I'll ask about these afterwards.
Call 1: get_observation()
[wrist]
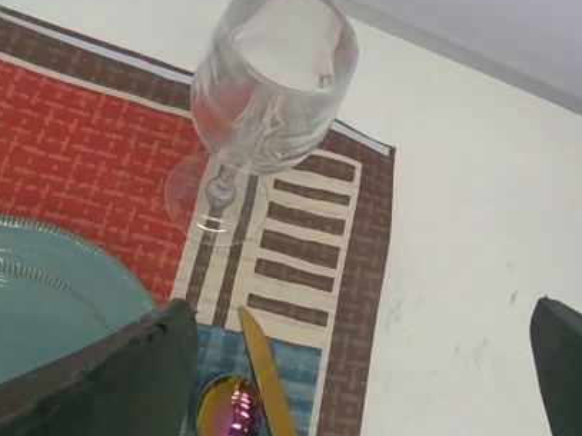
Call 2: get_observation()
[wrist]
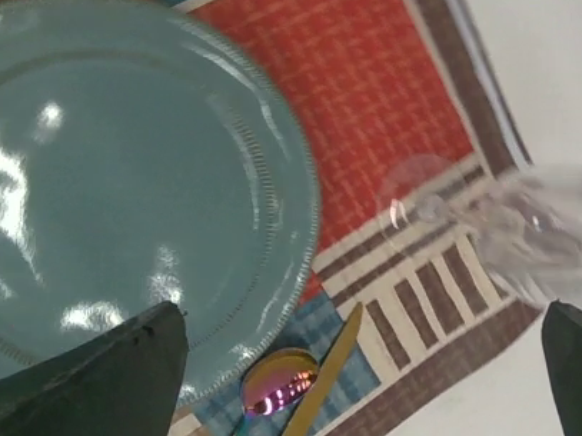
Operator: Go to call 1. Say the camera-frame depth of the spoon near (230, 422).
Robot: approximately 35.1 centimetres
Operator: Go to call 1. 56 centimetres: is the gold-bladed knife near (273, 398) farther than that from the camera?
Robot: no
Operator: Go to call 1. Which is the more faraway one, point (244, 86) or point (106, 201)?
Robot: point (106, 201)
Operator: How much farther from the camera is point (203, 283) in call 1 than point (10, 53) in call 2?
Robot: 9.1 centimetres
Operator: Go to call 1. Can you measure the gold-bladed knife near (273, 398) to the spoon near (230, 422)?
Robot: approximately 3.8 centimetres
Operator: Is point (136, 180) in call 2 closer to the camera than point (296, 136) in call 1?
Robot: no
